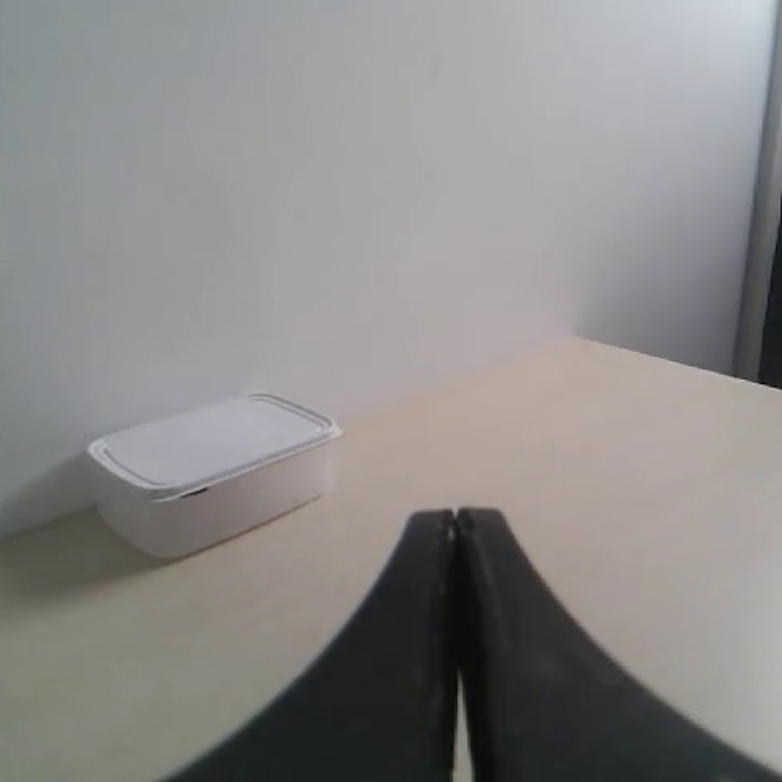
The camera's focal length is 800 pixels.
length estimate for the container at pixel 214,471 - 0.196 meters.
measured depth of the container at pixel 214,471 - 0.623 meters.
